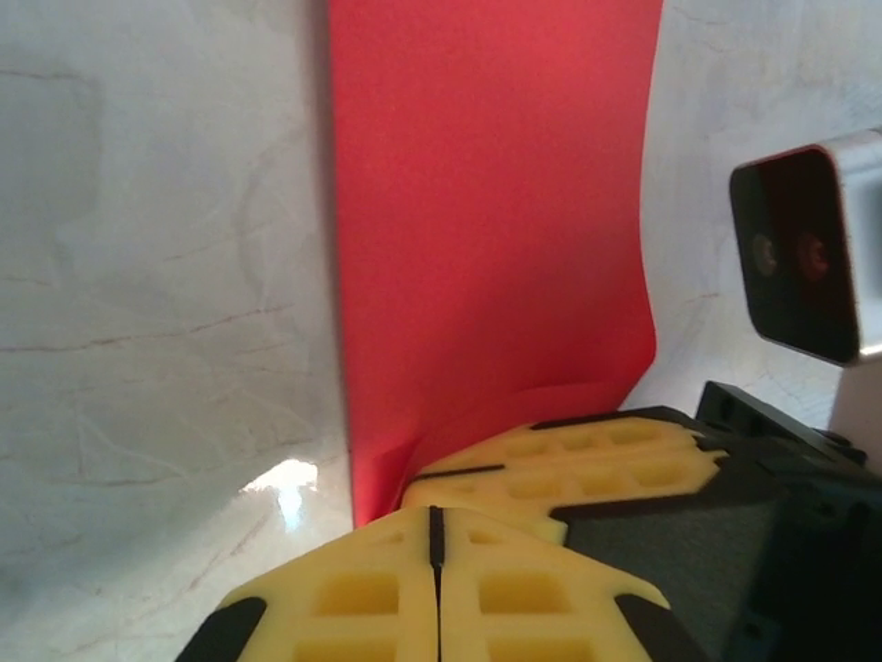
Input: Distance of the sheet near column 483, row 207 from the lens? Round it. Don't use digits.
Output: eleven centimetres
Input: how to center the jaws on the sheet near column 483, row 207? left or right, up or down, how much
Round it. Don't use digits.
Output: one centimetre right, five centimetres up
